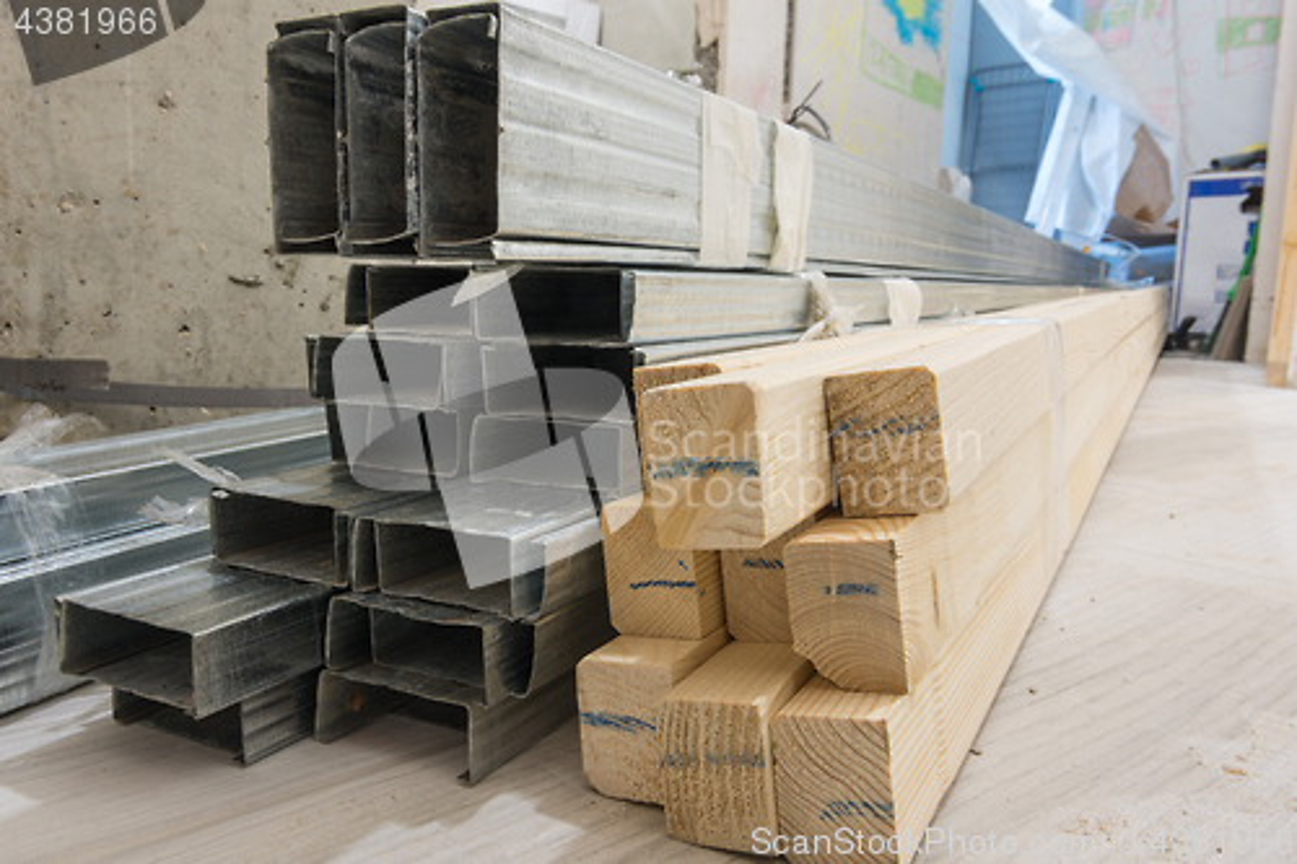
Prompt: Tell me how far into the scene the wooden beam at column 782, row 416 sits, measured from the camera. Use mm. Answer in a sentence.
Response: Measured from the camera, the wooden beam at column 782, row 416 is 788 mm away.

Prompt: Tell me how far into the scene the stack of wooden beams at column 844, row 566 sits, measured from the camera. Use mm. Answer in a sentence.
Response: Measured from the camera, the stack of wooden beams at column 844, row 566 is 819 mm away.

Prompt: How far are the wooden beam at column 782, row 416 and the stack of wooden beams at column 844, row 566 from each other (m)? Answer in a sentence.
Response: The straight-line distance between the wooden beam at column 782, row 416 and the stack of wooden beams at column 844, row 566 is 0.124 m.

